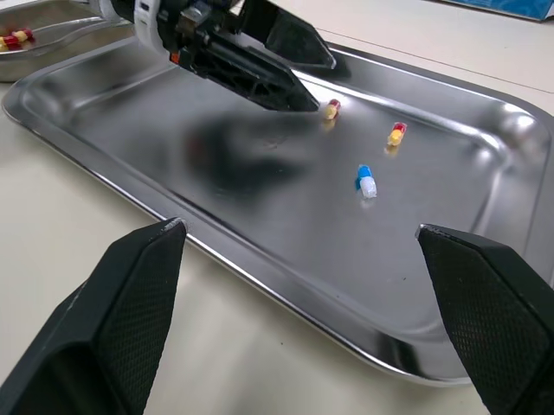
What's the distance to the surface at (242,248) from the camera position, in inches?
Maybe 5.2 in.
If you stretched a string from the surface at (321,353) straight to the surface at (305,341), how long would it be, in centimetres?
About 0.7 cm.
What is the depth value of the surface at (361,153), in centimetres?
About 21.2 cm from the camera.
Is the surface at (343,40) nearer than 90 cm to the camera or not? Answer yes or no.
Yes
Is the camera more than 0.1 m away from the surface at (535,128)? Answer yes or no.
Yes
